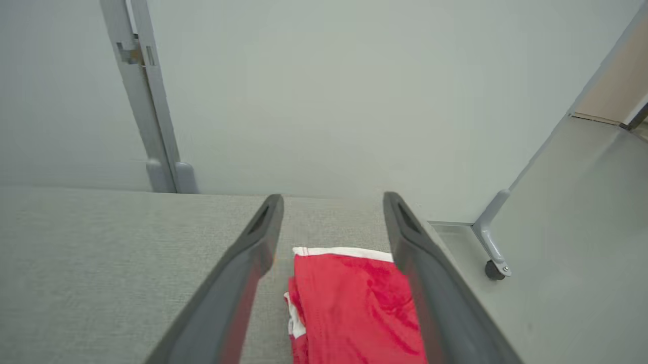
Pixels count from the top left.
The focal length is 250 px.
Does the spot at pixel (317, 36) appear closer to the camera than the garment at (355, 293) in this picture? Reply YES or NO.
NO
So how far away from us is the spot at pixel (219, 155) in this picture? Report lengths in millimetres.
637
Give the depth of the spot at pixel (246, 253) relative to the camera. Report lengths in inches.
3.1
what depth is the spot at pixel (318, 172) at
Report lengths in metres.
0.709
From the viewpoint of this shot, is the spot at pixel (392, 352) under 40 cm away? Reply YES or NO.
YES
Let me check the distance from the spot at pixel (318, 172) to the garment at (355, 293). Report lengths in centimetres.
45.6
